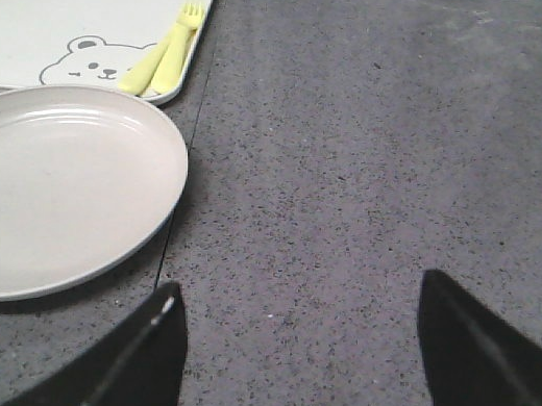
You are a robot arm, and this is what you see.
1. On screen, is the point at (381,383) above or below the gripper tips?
below
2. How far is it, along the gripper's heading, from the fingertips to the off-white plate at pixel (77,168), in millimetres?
around 268 millimetres
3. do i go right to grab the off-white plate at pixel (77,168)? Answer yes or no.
no
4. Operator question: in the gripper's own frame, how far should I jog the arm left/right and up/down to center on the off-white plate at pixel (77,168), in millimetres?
left: 171 millimetres and down: 62 millimetres
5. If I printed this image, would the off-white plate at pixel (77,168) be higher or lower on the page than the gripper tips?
higher
